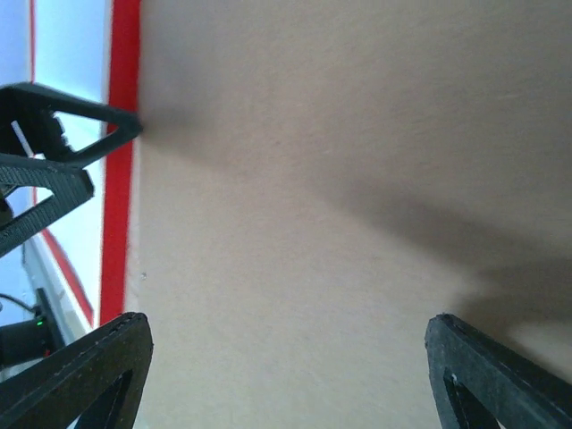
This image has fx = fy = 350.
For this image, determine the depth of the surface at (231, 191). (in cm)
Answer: 18 centimetres.
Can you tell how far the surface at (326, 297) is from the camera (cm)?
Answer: 13 centimetres.
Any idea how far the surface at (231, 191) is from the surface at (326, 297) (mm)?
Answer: 73 millimetres.
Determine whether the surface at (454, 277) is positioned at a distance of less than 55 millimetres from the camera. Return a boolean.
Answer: False
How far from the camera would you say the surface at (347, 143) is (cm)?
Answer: 12 centimetres.
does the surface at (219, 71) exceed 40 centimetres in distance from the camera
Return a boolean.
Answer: False
